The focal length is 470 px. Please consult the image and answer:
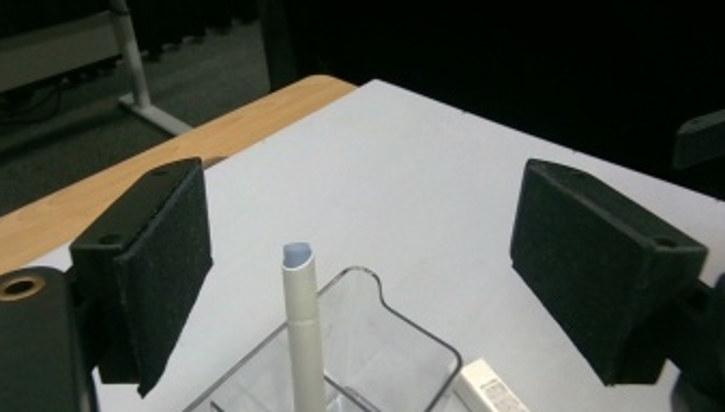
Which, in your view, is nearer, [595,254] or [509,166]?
[595,254]

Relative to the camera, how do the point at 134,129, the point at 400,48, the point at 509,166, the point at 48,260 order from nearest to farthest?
the point at 48,260 < the point at 509,166 < the point at 400,48 < the point at 134,129

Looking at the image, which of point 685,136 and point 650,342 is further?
point 685,136

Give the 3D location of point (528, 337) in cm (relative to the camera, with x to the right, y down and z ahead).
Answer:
(10.8, 8.6, 31.2)

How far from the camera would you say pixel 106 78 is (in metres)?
2.023

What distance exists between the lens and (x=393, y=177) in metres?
0.440

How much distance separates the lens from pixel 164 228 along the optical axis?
81mm

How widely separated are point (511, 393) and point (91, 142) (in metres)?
1.739

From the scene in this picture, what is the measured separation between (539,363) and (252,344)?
180 millimetres

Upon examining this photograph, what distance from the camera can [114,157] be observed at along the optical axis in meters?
1.529

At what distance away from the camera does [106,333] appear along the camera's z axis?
72 millimetres

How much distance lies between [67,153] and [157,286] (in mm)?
1782

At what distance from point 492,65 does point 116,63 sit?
1.875m

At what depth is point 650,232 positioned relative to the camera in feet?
0.263

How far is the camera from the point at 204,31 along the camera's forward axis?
7.883 feet

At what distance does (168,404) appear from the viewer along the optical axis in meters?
0.254

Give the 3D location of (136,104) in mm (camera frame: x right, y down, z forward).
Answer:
(-874, -394, 1727)

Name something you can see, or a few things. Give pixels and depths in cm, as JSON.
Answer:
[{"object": "white pen", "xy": [303, 361], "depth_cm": 18.0}, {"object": "white tube", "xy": [505, 408], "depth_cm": 24.8}]
